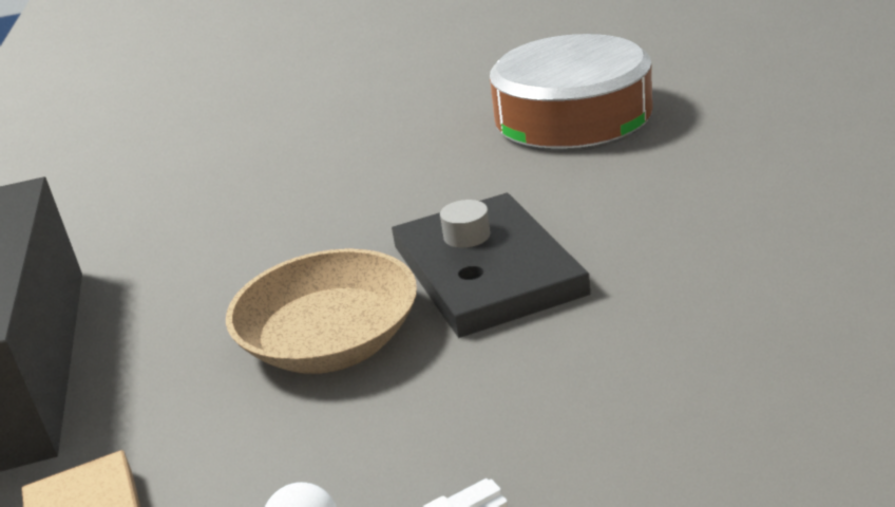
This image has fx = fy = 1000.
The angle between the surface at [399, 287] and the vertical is 35 deg.
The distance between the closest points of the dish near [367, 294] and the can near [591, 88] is 133 millimetres.
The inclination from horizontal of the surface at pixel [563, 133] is 90 deg.
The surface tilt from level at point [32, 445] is 90 deg.
